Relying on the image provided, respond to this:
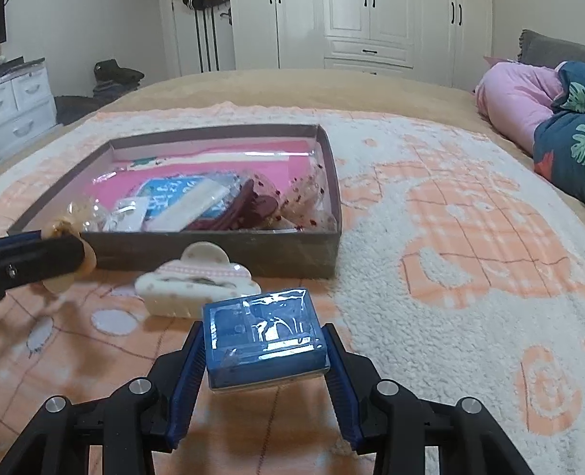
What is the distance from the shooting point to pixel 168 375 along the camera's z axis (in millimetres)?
76

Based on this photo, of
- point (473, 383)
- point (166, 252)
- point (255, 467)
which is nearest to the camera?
point (255, 467)

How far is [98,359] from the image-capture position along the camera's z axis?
0.13 meters

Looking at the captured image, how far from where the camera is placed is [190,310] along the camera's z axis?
155 millimetres

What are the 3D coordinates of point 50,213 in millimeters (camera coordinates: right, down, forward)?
(-265, -33, 245)

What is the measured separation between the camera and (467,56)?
1939 millimetres

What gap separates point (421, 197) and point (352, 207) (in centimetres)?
8.4

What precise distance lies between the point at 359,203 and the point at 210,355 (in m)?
0.21

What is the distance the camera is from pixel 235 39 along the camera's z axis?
7.189ft

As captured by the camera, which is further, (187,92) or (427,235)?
(187,92)

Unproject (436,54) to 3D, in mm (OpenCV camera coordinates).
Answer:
(1310, -1627, 2017)

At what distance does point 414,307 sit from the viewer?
17.1 centimetres

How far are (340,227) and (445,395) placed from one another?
0.12m

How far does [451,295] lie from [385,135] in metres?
0.33

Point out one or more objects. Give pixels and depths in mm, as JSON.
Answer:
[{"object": "small blue box", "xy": [264, 343], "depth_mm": 93}, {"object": "tray", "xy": [274, 255], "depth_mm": 187}]

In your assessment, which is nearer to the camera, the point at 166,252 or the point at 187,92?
the point at 166,252

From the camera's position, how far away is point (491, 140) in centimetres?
54.0

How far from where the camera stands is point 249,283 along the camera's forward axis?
0.528 ft
